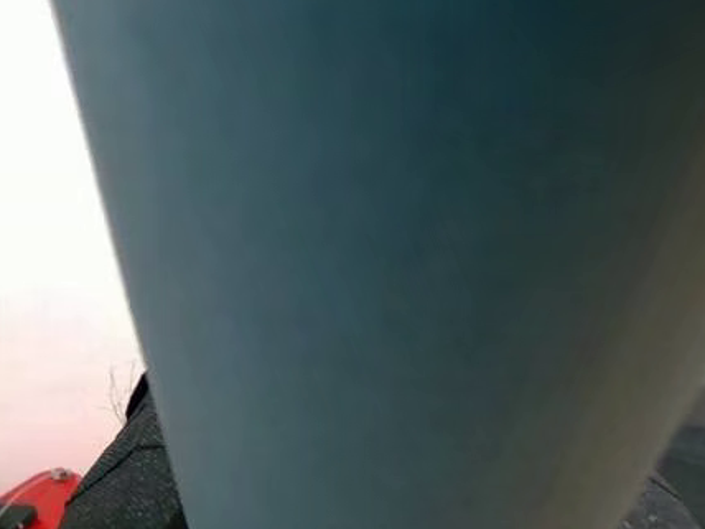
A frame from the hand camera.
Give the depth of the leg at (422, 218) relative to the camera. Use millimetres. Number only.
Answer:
61
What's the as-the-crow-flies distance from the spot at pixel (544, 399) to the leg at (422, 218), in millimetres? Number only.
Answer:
25
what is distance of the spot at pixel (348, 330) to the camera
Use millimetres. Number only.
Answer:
67
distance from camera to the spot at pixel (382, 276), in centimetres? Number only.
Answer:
6.4
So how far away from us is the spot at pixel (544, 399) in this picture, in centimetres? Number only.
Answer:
7.1
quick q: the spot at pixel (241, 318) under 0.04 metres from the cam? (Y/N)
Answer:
N
